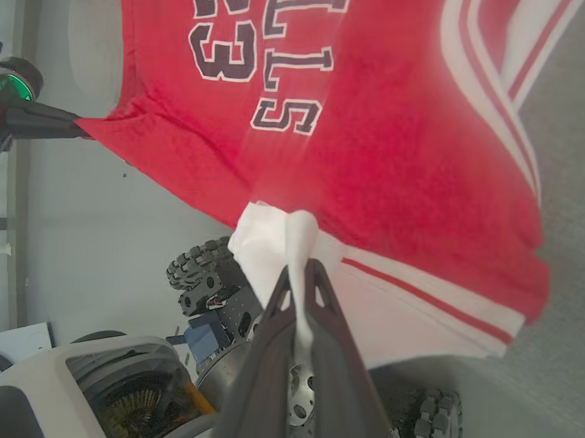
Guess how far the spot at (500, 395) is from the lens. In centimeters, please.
Looks like 14.8 centimeters.
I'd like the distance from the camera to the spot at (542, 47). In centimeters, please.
I'd estimate 11.7 centimeters.
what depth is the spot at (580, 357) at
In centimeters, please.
12.5 centimeters.
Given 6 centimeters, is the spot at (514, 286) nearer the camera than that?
Nope.
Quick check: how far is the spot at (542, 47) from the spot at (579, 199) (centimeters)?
Estimated: 6.4 centimeters.
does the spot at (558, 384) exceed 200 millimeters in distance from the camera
Nope.
